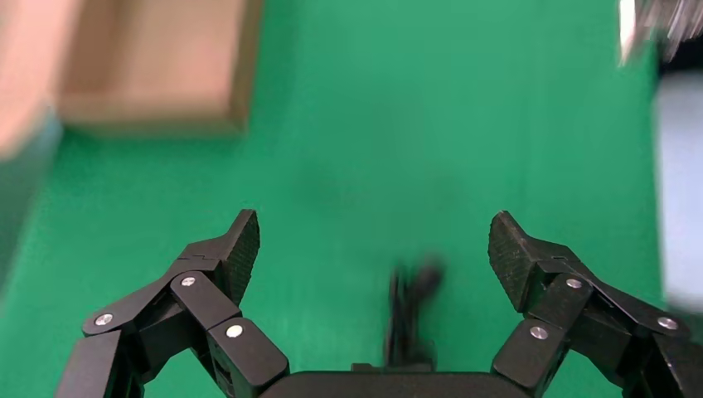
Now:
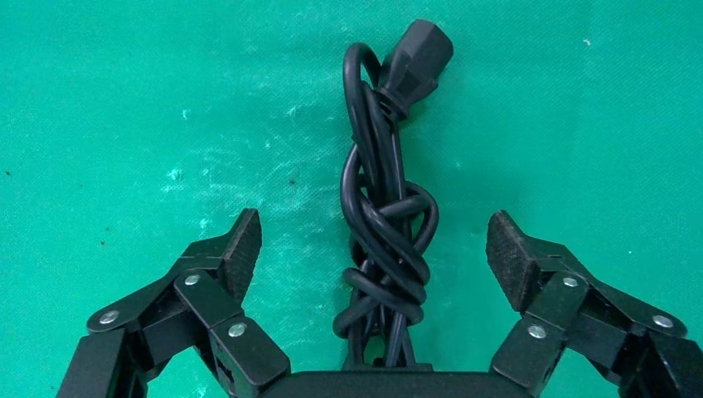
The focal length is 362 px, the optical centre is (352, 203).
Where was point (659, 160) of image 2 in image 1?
hidden
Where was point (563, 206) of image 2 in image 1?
hidden
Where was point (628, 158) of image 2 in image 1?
hidden
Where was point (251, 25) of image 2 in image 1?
[346, 218]
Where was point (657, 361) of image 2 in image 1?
on the gripper
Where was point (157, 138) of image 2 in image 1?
[283, 274]
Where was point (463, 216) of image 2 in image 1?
[464, 341]
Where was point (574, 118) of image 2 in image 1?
hidden
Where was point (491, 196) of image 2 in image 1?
[482, 330]
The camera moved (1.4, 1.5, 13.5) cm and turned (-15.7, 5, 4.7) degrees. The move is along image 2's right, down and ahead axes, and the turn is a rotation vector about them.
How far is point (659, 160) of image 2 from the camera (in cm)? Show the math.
Match in image 1: hidden, so can't triangulate
Depth: about 17.9 cm
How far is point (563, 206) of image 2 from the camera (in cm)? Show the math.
Match in image 1: hidden, so can't triangulate
Depth: about 18.4 cm
